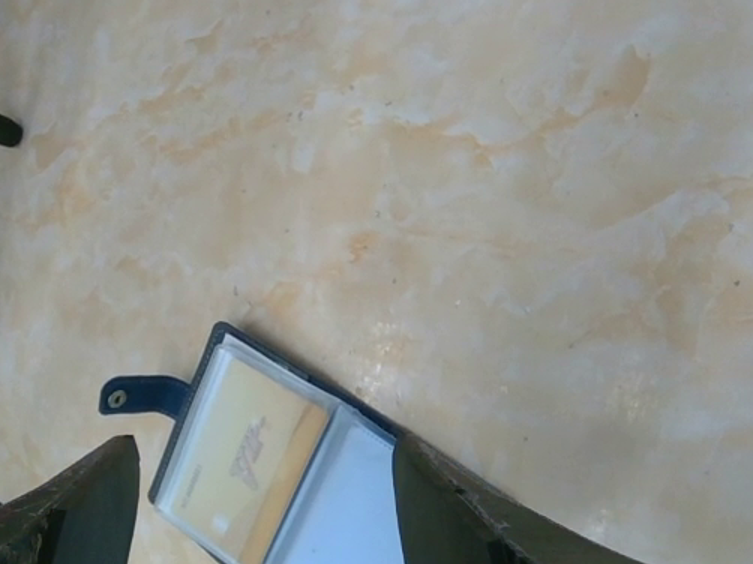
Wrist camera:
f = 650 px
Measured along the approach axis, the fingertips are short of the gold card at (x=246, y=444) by 8 centimetres.
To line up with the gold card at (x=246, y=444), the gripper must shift left.
